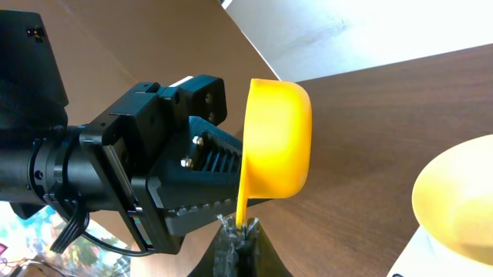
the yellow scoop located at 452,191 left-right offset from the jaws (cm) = right: 19.0
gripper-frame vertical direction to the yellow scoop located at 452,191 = down
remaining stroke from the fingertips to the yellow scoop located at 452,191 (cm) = 11.5
